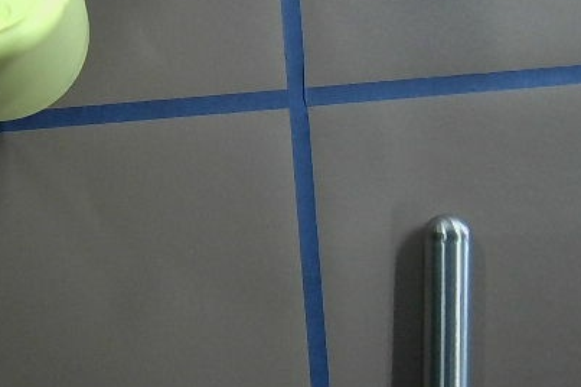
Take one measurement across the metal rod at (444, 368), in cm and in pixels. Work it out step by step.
Actual span: about 2.0 cm
Opposite edges: (428, 368), (467, 368)
Apparent span = 467 - 428 = 39 px
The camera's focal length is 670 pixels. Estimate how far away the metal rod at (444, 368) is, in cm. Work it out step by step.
Depth = focal length * actual span / apparent span = 670 * 2.0 / 39 = 34.4 cm
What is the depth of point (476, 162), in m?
0.354
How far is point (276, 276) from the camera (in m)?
0.354
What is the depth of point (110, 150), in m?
0.349
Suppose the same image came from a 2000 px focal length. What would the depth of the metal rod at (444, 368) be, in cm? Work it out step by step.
Depth = focal length * actual span / apparent span = 2000 * 2.0 / 39 = 102.6 cm
